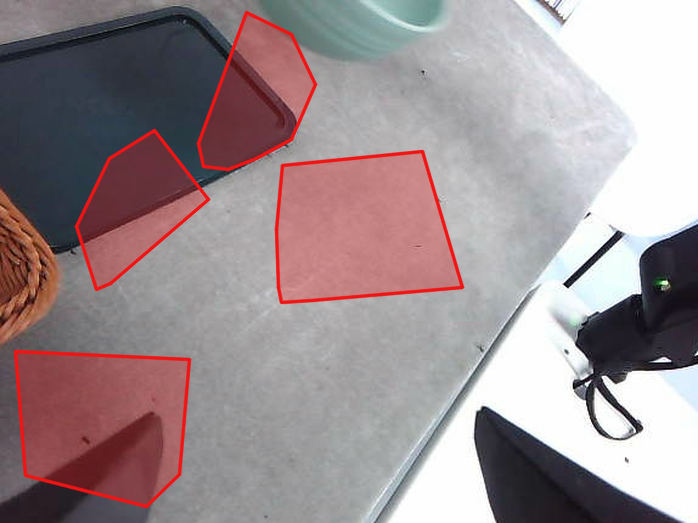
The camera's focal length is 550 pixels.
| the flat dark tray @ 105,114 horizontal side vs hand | left |
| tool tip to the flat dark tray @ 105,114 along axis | 33.2 centimetres |
